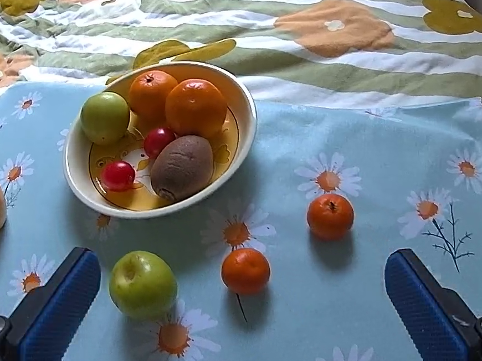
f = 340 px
Looking at this photo directly, which side of the picture is the tangerine at <148, 94> on, left or right? Answer: Left.
If you rotated this photo by 180 degrees, would the small orange at <194, 106> be the higher of the two, compared with the kiwi? Answer: No.
